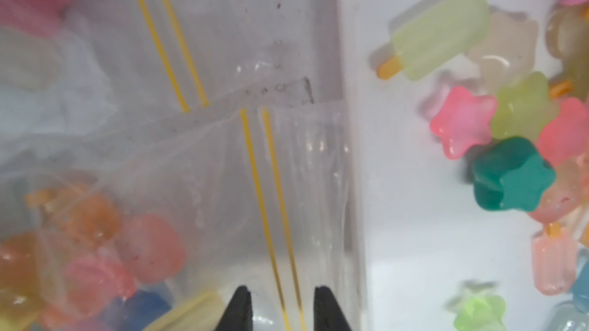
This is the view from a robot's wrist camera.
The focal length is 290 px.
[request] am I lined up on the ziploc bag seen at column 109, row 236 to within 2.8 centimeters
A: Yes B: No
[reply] B
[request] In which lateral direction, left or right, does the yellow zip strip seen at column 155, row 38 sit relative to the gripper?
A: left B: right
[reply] A
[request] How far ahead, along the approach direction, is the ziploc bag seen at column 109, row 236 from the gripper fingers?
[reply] 0.8 centimeters
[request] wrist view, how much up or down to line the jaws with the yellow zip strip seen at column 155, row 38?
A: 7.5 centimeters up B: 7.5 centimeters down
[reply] A
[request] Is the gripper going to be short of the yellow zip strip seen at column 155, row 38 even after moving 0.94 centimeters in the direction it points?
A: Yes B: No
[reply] A
